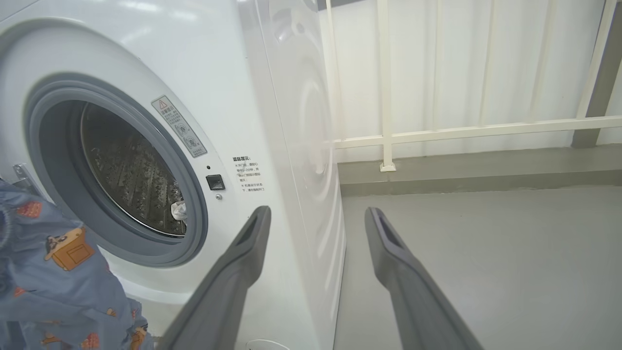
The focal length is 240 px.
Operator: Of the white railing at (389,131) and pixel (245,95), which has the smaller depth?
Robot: The closer one is pixel (245,95).
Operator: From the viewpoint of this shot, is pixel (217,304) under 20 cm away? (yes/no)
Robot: Yes
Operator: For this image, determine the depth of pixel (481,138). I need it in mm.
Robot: It's about 1136 mm away.
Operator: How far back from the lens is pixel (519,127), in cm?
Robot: Somewhere near 98.4 cm.
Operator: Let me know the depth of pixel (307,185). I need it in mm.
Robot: Roughly 400 mm from the viewpoint.
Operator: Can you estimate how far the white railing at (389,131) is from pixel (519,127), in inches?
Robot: I get 21.2 in.
